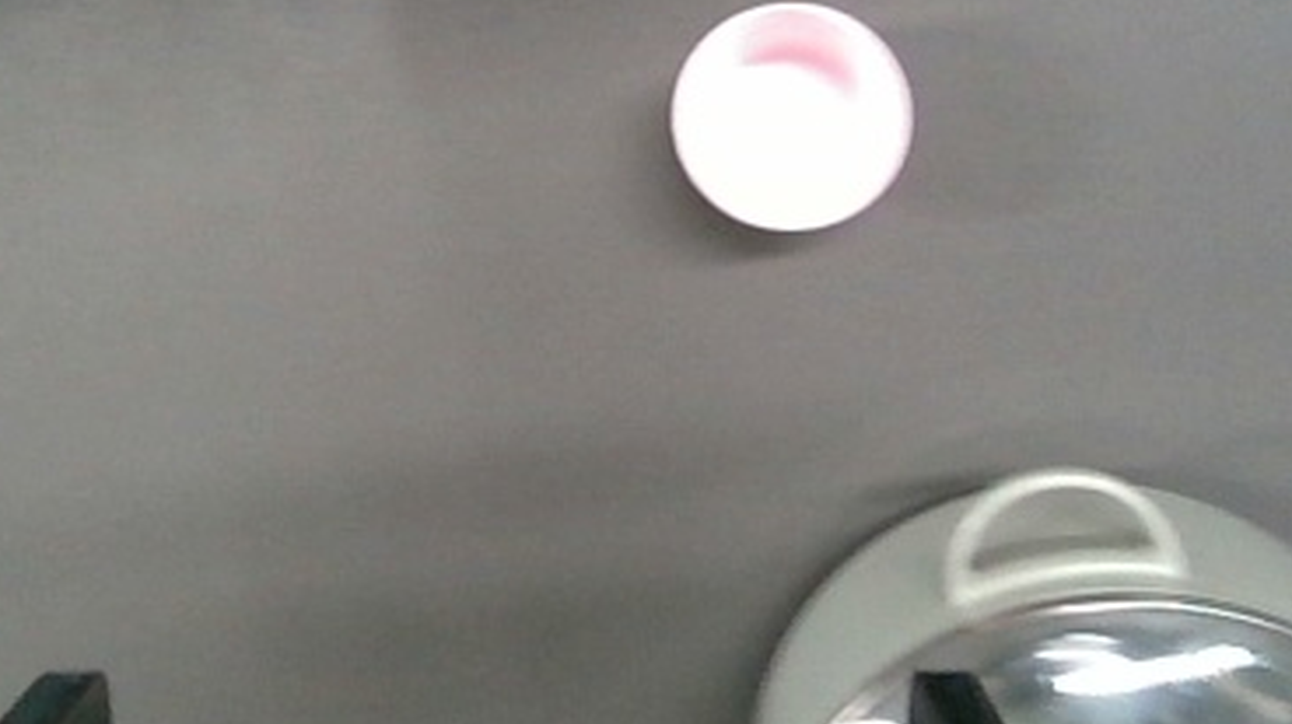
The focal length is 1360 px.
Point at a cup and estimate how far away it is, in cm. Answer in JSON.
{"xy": [793, 117], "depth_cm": 52.2}
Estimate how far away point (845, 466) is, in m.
0.556
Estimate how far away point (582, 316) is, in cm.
56.6
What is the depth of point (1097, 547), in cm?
43.5
